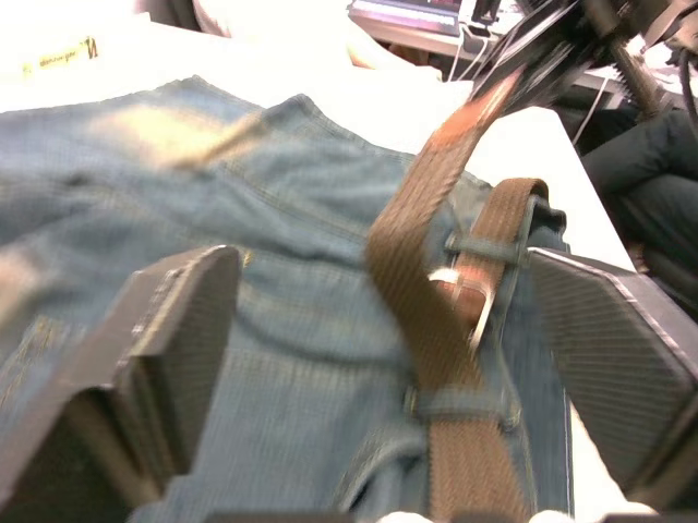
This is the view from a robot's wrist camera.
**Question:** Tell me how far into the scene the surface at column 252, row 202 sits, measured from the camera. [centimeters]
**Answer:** 33.4

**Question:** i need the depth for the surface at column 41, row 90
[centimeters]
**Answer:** 47.0

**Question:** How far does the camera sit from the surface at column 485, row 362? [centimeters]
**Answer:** 22.5

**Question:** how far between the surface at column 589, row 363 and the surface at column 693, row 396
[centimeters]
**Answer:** 2.3

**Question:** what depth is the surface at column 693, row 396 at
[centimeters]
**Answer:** 5.9

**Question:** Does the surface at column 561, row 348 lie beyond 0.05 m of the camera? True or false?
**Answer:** True.

